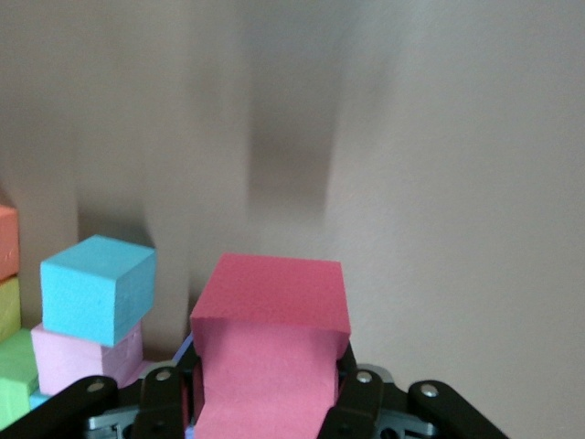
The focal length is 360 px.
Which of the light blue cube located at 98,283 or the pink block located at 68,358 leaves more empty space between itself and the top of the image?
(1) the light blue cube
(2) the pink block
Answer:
(2)
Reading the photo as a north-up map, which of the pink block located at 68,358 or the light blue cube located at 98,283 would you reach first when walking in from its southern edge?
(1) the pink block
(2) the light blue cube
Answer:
(1)
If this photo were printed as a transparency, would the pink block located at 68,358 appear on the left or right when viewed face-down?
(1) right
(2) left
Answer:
(1)
